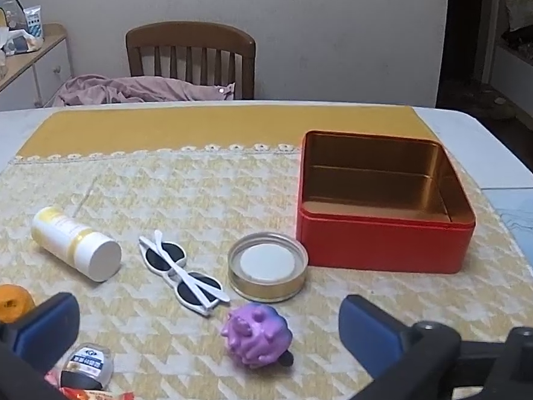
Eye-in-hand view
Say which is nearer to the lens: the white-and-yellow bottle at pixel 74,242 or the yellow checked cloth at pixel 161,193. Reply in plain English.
Should be the white-and-yellow bottle.
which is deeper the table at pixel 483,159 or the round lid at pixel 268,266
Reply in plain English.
The table lies farther out.
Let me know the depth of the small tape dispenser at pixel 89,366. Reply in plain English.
Close to 33.4 cm.
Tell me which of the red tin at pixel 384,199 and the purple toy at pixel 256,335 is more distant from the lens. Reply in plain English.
That's the red tin.
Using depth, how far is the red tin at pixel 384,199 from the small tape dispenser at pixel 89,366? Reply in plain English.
About 40.6 cm, straight-line.
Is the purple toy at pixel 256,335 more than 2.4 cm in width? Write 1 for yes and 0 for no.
1
